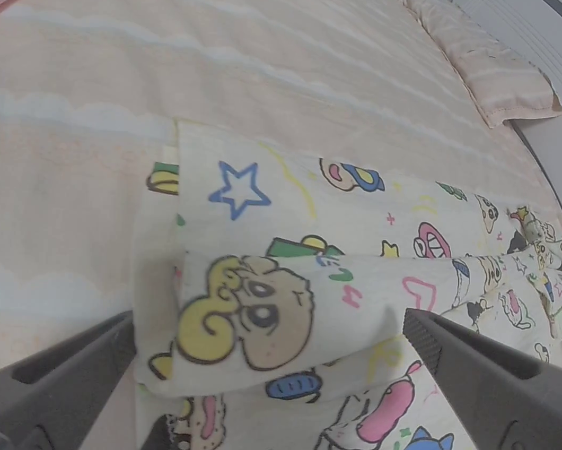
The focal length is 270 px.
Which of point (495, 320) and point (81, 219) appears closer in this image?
point (81, 219)

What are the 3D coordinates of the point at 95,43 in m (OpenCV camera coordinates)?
(-0.104, -0.097, 0.112)

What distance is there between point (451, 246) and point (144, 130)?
8.42 inches

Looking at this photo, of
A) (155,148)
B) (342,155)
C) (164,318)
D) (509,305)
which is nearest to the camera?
(164,318)

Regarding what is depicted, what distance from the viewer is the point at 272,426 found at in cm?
8.5

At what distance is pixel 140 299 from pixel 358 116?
0.202 metres

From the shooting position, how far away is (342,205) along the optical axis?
5.63 inches

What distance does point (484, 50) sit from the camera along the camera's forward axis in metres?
0.592

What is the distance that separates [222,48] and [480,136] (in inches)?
19.09

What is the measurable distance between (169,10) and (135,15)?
2.8 centimetres

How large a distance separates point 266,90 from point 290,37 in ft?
0.312

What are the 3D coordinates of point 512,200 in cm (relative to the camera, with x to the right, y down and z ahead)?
(39.1, -2.6, 37.9)

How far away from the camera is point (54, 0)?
0.347 ft

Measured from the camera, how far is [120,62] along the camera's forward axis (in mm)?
117

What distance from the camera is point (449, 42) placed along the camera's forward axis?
22.93 inches

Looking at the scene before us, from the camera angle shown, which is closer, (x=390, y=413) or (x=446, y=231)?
(x=390, y=413)

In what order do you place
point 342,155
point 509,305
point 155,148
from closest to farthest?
point 155,148 → point 342,155 → point 509,305

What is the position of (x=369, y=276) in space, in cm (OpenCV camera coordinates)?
(3.5, 2.1, 10.8)

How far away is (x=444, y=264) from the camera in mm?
147

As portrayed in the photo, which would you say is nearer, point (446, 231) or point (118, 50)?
point (118, 50)

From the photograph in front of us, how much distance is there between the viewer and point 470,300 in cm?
16.1

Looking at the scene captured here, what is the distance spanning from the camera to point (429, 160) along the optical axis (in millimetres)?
249

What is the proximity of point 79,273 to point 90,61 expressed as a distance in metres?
0.108
